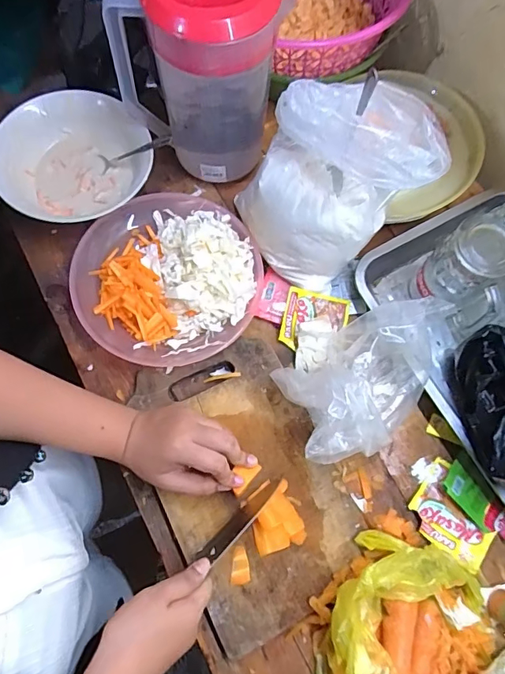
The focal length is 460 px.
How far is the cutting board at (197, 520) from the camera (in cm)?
48.4
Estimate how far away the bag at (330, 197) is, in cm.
47.9
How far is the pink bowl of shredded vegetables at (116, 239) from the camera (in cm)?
53.6
